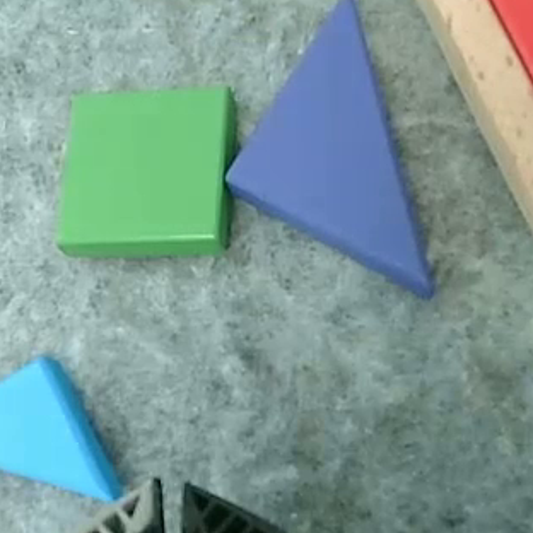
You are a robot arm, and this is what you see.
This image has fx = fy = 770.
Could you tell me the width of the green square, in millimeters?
35 mm
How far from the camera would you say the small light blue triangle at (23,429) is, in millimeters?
150 mm
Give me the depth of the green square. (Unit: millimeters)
161 mm
